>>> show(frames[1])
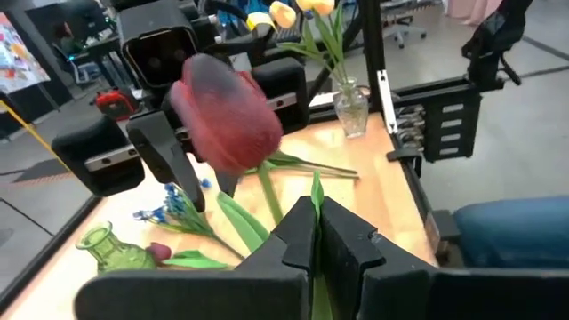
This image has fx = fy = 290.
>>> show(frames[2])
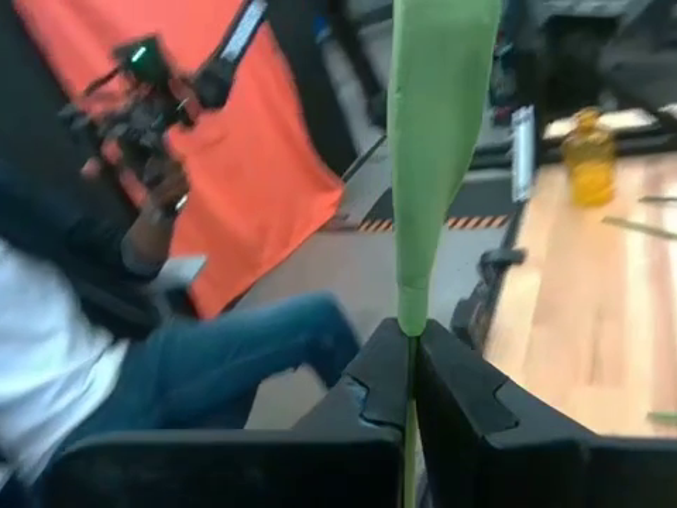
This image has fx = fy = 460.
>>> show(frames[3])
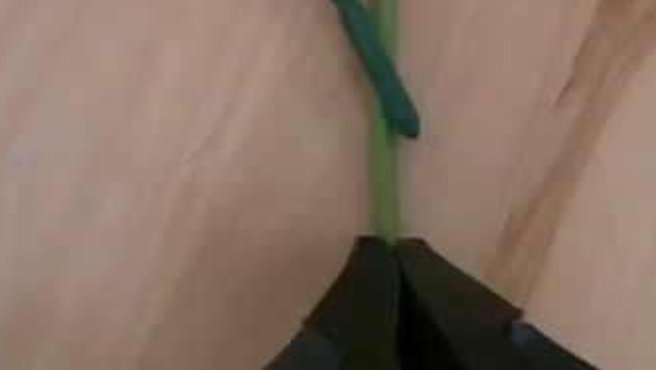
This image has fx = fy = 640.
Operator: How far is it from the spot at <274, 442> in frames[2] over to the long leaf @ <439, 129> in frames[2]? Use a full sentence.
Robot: A string stretched from the spot at <274, 442> in frames[2] to the long leaf @ <439, 129> in frames[2] would measure 0.07 m.
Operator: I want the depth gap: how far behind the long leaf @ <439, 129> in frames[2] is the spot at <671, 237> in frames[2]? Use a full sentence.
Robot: Relative to the long leaf @ <439, 129> in frames[2], the spot at <671, 237> in frames[2] is further back by 0.44 m.
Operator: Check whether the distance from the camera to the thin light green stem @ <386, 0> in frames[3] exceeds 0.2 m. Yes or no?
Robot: no
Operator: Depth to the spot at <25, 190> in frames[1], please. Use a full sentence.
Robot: The spot at <25, 190> in frames[1] appears at a camera distance of 3.10 m.
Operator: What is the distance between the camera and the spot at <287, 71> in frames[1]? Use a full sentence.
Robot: Relative to the camera, the spot at <287, 71> in frames[1] sits at a depth of 0.22 m.
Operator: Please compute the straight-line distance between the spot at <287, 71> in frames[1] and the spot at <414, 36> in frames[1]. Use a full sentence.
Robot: A string stretched from the spot at <287, 71> in frames[1] to the spot at <414, 36> in frames[1] would measure 4.15 m.
